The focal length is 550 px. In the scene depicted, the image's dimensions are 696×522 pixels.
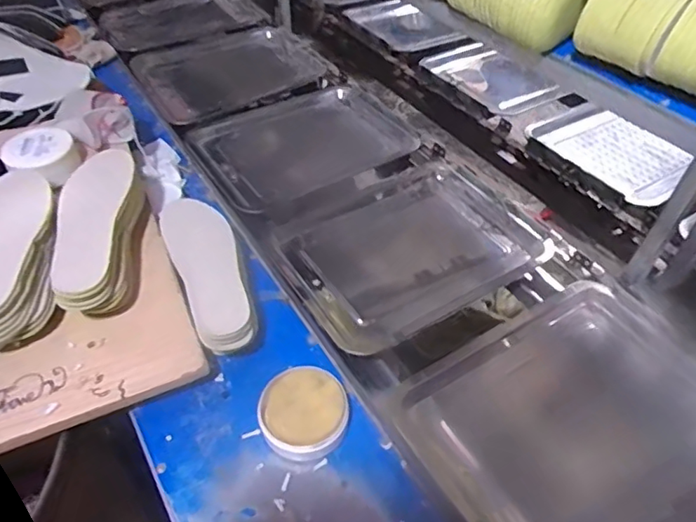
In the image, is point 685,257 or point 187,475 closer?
point 187,475

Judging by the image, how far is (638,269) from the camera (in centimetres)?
72.1

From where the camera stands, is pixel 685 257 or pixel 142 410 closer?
pixel 142 410

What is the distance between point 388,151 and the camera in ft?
3.198

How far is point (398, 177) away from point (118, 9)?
1.033 m

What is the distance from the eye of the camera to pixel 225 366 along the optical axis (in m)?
0.712

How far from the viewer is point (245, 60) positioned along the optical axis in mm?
1360

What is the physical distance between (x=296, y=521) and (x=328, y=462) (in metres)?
0.071

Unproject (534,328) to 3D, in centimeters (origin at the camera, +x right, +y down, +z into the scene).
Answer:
(23.9, 8.7, 72.1)

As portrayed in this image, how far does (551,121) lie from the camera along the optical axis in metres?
1.070

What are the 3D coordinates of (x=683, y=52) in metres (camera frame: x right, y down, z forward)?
(0.241, -0.150, 0.410)

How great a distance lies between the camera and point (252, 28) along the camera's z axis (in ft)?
4.326

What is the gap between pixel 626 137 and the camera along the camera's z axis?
105.0 cm

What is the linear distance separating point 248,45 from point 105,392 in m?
0.971

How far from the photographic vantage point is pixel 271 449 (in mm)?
632

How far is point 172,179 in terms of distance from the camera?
972 mm

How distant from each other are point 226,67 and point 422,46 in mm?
482

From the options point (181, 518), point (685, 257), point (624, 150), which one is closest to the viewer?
point (181, 518)

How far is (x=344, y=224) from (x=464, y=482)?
0.443 metres

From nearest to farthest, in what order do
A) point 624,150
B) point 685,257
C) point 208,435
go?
1. point 208,435
2. point 685,257
3. point 624,150

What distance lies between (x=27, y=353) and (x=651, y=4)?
0.726 m

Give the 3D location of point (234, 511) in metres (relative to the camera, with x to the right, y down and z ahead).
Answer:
(-0.120, 0.266, 0.583)
